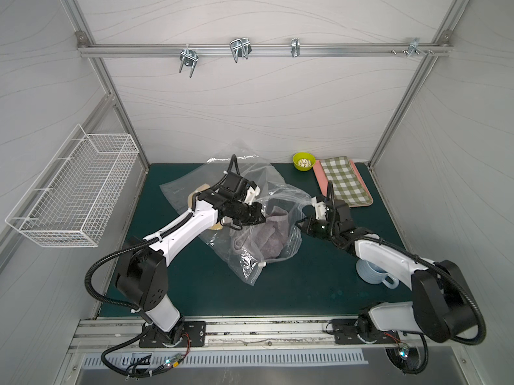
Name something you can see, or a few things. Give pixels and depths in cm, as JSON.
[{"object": "green small bowl", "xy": [303, 161], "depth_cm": 121.3}]
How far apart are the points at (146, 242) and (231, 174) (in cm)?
30.1
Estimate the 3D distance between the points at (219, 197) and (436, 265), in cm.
50.1
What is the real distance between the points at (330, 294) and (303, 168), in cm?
59.3
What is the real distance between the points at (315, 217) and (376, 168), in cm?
67.9
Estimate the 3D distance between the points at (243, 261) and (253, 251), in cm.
4.5
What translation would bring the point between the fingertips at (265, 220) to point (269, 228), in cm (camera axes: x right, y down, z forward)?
1.8, 3.3, 3.1
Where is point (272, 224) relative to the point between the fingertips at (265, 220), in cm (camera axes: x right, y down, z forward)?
3.0, 1.9, 4.0
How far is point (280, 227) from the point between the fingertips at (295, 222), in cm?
6.0
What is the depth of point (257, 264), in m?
0.79
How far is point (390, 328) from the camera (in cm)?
59.8
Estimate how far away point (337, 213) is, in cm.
69.8
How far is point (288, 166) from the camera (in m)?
1.23
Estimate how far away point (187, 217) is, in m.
0.53
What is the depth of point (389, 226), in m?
1.03
